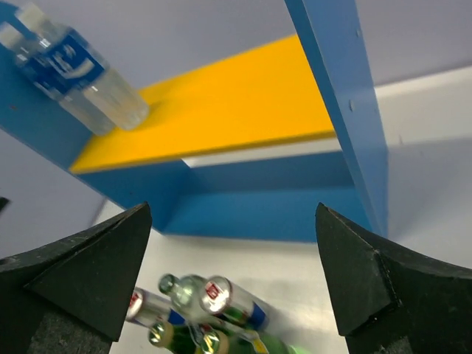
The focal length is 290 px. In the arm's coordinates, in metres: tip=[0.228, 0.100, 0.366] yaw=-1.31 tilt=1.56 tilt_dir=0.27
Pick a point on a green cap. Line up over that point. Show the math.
Green cap: at (167, 280)
Spot straight below the gripper: (368, 336)
Gap right in the picture ≈ -0.223 m
Gap up in the picture ≈ 0.061 m
Picture right, in the arm's axes = (cos(yaw), sin(yaw)) = (cos(-1.31), sin(-1.31)) = (0.258, -0.966)
Picture up, in the arm's axes = (-sin(yaw), cos(yaw)) = (0.966, 0.258)
Move = gap right × picture right + gap up × picture up = -0.223 × (0.258, -0.966) + 0.061 × (0.966, 0.258) = (0.001, 0.231) m
New position = tip + move = (0.228, 0.100) + (0.001, 0.231) = (0.229, 0.331) m
Distance to move = √(0.001² + 0.231²) = 0.231 m
Lined up before the move (within 0.02 m)? 0.231 ≥ 0.02, so no
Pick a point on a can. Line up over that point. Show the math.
Can: at (222, 298)
Spot straight below the gripper: (368, 336)
Gap right in the picture ≈ -0.155 m
Gap up in the picture ≈ 0.037 m
Picture right, in the arm's axes = (cos(yaw), sin(yaw)) = (cos(-1.31), sin(-1.31)) = (0.258, -0.966)
Picture up, in the arm's axes = (-sin(yaw), cos(yaw)) = (0.966, 0.258)
Move = gap right × picture right + gap up × picture up = -0.155 × (0.258, -0.966) + 0.037 × (0.966, 0.258) = (-0.004, 0.159) m
New position = tip + move = (0.228, 0.100) + (-0.004, 0.159) = (0.224, 0.259) m
Distance to move = √((-0.004)² + 0.159²) = 0.159 m
Lined up before the move (within 0.02 m)? 0.159 ≥ 0.02, so no
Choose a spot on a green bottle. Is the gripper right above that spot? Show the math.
Green bottle: at (174, 338)
Spot straight below the gripper: (368, 336)
Gap right in the picture ≈ -0.200 m
Gap up in the picture ≈ -0.013 m
Picture right, in the arm's axes = (cos(yaw), sin(yaw)) = (cos(-1.31), sin(-1.31)) = (0.258, -0.966)
Picture up, in the arm's axes = (-sin(yaw), cos(yaw)) = (0.966, 0.258)
Move = gap right × picture right + gap up × picture up = -0.200 × (0.258, -0.966) + (-0.013) × (0.966, 0.258) = (-0.064, 0.190) m
New position = tip + move = (0.228, 0.100) + (-0.064, 0.190) = (0.164, 0.290) m
Distance to move = √((-0.064)² + 0.190²) = 0.200 m
Lined up (within 0.02 m)? 0.200 ≥ 0.02, so no
